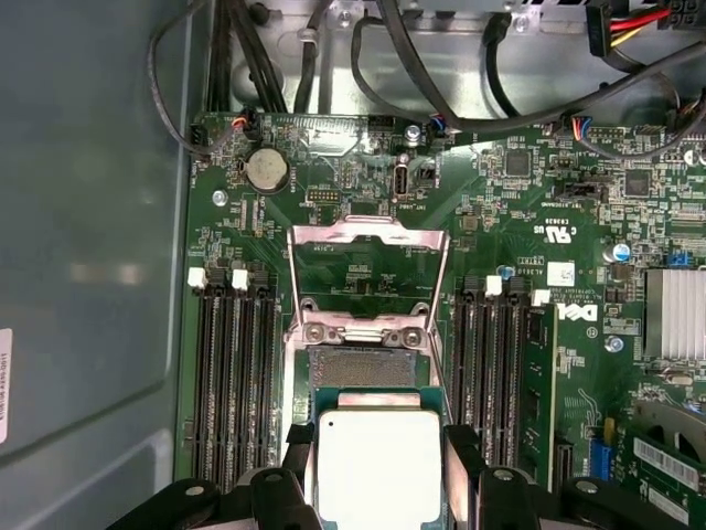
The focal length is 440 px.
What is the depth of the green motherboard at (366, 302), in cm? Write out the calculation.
True size ≈ 22.4 cm
Opposite edges: (184, 302), (645, 302)
Apparent size = 645 - 184 = 461 px
Depth = focal length * true size / apparent size = 440 * 22.4 / 461 = 21.4 cm
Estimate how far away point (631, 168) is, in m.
0.21
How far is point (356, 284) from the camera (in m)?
0.21
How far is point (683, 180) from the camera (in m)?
0.21
